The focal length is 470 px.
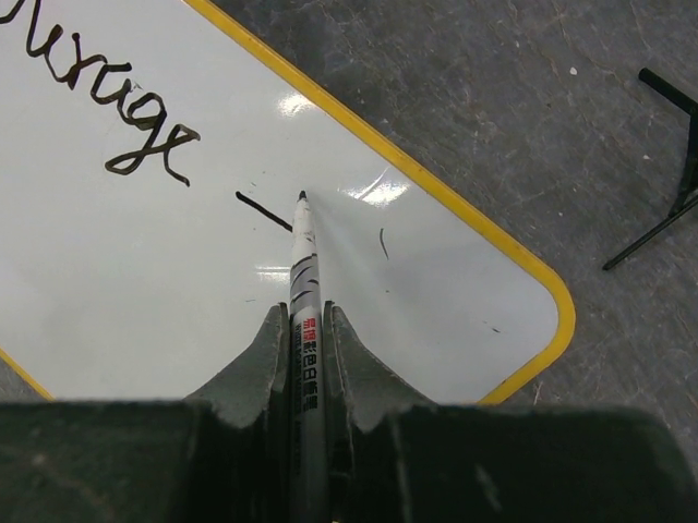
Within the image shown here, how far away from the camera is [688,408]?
38.3 centimetres

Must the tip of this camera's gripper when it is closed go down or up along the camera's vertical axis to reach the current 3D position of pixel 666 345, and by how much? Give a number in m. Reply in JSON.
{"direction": "down", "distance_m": 0.050}

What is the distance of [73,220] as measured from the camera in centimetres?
25.0

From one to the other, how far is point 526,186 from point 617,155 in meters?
0.089

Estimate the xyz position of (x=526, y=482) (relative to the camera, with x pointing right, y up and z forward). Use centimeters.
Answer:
(1.1, -1.4, 3.1)

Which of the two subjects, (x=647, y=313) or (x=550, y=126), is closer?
(x=647, y=313)

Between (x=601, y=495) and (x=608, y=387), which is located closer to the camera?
(x=601, y=495)

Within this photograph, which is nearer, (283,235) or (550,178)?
(283,235)

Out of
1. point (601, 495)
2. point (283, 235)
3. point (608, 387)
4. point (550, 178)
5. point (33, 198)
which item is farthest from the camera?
point (550, 178)

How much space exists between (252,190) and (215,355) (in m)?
0.094

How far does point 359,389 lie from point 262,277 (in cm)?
14.5

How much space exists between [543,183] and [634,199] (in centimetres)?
7.9

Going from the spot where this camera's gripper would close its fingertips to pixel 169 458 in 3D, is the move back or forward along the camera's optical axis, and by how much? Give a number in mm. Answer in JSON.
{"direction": "back", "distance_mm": 118}

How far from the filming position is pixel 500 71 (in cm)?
42.8

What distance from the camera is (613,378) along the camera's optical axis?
381mm

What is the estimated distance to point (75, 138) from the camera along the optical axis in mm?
233

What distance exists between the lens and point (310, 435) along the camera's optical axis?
9.9 centimetres

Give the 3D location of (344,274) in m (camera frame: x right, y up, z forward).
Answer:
(-0.003, -0.006, 0.206)

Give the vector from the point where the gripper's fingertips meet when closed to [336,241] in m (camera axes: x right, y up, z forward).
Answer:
(0.007, 0.026, 0.054)

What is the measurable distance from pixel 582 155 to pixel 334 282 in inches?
12.28

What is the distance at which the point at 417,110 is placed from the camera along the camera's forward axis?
411mm

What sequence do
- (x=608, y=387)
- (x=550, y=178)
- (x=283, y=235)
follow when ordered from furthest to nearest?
1. (x=550, y=178)
2. (x=608, y=387)
3. (x=283, y=235)

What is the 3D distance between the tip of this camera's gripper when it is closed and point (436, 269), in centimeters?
6.7

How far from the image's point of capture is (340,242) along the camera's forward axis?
20.3 centimetres

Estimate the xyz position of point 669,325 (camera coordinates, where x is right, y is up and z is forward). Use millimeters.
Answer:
(256, -51, 395)

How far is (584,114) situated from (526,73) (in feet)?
0.203

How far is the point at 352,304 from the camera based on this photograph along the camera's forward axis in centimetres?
20.8
